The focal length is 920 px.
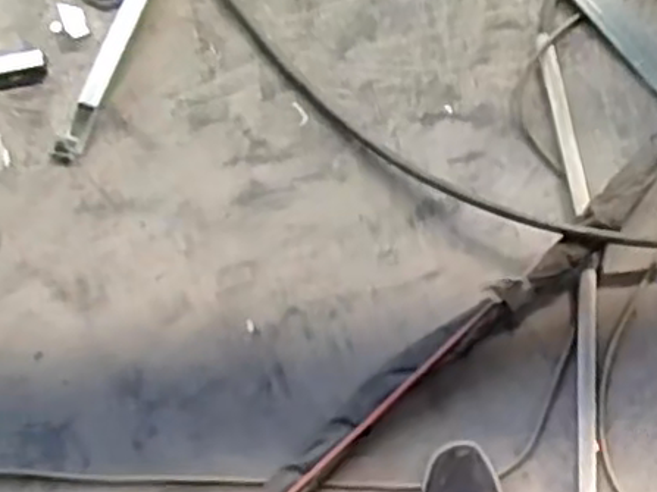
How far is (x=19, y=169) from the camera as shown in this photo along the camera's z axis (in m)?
1.27

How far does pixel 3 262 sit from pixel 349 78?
0.51m

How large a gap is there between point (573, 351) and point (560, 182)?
22.9 cm

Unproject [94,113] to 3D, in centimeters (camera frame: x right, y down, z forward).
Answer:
(-29.6, -16.7, 124.6)

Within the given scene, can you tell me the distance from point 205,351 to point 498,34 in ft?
1.89

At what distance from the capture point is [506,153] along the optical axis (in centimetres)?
124.0

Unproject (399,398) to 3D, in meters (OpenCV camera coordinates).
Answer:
(0.092, 0.198, 1.174)

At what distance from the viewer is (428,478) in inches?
45.60

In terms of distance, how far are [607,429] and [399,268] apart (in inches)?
13.80

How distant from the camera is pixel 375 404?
46.10 inches

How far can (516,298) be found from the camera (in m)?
1.17

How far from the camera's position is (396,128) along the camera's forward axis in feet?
4.12

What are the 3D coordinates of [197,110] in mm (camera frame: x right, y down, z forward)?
(-168, -177, 1263)

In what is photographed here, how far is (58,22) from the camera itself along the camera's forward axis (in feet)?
4.19

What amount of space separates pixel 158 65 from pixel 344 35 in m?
0.25

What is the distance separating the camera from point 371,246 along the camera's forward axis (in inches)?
48.03

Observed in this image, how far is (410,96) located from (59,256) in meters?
0.51

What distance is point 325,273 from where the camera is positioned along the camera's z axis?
122.1cm
